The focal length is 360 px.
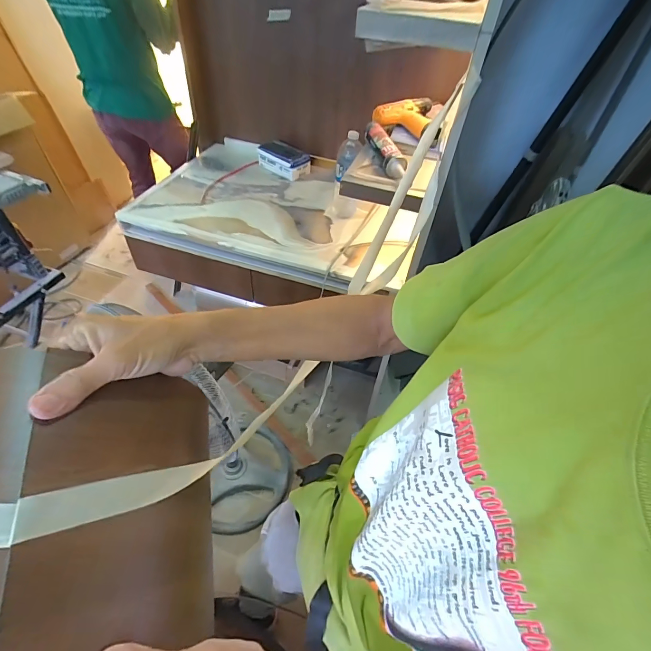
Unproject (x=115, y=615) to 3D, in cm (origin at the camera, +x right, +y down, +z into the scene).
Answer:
(-13.3, 18.4, 23.1)

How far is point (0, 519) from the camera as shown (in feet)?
0.711

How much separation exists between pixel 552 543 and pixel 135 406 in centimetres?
29.6

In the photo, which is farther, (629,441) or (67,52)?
(67,52)

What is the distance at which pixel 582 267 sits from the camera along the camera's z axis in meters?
0.206

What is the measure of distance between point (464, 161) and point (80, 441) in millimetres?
1261

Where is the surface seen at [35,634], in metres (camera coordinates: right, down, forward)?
(-0.157, 0.168, 0.198)

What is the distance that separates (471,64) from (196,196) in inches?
37.84

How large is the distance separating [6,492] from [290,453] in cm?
132.4

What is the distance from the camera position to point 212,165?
132.1 cm

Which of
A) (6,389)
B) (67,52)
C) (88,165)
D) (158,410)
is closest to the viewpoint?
(6,389)

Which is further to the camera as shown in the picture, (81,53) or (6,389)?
(81,53)

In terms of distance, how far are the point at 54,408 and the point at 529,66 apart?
1.220 metres

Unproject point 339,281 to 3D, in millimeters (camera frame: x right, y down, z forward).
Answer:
(41, -125, 1033)

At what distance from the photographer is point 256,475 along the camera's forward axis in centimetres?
136.1

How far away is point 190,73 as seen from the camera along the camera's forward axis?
130.6 cm

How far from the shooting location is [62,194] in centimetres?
198.8

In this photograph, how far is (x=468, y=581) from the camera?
218mm

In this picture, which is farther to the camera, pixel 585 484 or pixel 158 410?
pixel 158 410

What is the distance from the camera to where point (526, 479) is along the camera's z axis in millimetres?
189

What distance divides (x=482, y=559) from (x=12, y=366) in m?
0.334

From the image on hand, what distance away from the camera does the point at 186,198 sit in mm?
1230

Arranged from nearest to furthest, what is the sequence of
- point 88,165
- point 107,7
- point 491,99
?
point 491,99 < point 107,7 < point 88,165
